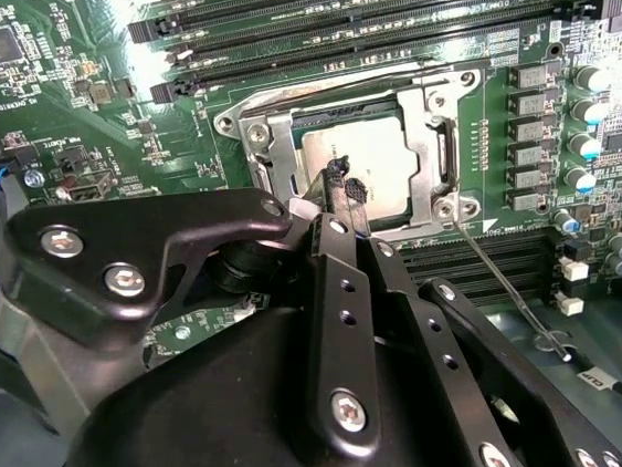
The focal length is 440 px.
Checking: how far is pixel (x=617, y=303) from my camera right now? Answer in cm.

The depth is 21.5cm.

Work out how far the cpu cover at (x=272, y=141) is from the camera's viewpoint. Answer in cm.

I'd say 16.9cm.

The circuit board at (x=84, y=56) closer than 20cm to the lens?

Yes.

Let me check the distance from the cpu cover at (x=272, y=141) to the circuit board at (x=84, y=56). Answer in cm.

It comes to 7.6cm.

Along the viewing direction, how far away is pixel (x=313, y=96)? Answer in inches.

Depth: 6.3in.

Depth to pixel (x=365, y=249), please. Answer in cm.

13.1cm.

